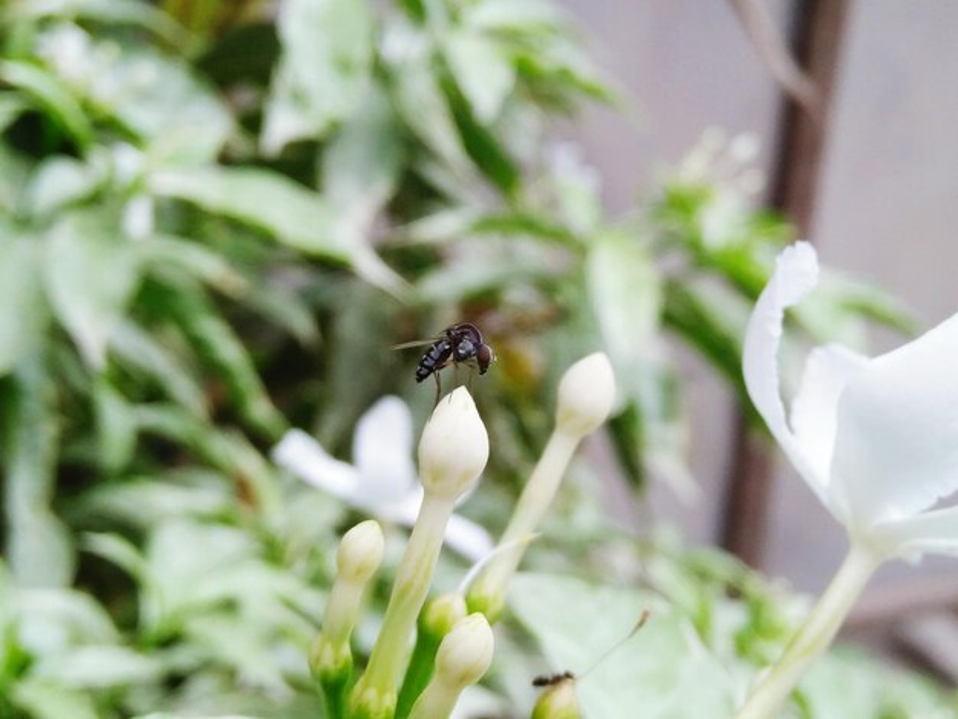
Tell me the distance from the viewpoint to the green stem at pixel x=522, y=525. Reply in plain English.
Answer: Around 5.3 inches.
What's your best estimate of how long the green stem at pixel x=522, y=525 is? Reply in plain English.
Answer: around 0.7 inches
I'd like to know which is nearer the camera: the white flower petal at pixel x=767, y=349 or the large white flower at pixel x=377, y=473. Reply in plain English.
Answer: Pretty sure it's the white flower petal.
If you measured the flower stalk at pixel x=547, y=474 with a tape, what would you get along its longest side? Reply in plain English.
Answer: My estimate is 1.0 inches.
